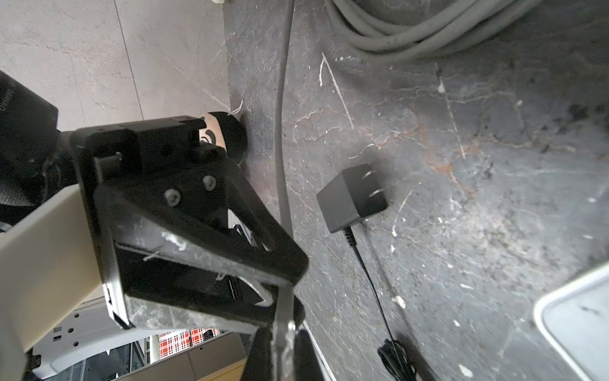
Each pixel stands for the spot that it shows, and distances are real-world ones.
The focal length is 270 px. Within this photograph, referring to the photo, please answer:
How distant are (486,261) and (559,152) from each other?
0.188 ft

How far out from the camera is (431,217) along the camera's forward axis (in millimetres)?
167

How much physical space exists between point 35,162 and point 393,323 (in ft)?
0.84

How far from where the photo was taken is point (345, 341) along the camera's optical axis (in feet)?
0.97

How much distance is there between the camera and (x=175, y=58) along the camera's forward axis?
0.54m

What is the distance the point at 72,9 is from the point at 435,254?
64.2 centimetres

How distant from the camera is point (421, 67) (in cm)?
15.2

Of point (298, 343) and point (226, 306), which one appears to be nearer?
point (298, 343)

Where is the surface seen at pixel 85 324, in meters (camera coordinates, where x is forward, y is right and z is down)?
(0.338, -0.292, 0.166)

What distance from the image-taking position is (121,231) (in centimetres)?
10.5

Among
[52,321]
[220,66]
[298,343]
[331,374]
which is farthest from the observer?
[220,66]

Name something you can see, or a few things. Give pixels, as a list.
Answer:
- grey cable [279,113]
- clear plug [283,348]

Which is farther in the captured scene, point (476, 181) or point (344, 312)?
point (344, 312)

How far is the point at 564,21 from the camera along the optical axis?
0.10 meters

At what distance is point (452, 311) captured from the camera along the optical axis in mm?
167

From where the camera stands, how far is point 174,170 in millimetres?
127

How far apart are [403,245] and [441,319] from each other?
4.7 centimetres

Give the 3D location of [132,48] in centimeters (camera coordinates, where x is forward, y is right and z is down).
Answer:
(49.9, -33.8, -26.0)
